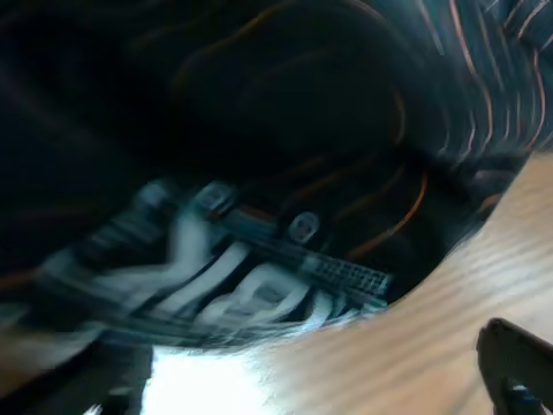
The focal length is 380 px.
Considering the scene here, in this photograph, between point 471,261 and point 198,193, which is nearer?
point 198,193

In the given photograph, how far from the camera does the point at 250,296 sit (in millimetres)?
104

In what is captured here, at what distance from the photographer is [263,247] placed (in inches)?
4.09

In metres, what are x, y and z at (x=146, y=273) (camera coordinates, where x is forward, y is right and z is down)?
(0.091, -0.030, 0.016)

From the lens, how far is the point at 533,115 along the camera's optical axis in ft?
0.51

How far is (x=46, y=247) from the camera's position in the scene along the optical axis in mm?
84

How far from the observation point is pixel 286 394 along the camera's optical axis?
12.4cm

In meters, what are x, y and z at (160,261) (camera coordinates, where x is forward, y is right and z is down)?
(0.092, -0.027, 0.013)

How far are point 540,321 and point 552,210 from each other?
6.4cm

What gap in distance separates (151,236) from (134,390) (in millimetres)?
36

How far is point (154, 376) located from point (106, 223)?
0.147 feet

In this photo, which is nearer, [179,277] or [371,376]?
[179,277]

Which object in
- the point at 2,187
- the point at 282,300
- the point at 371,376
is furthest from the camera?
the point at 371,376

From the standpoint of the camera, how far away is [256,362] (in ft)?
0.38

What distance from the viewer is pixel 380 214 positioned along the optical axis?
127 millimetres

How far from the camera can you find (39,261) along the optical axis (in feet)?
0.28

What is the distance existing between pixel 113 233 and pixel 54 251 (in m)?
0.01

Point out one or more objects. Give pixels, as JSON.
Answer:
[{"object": "jersey", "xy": [290, 138]}]
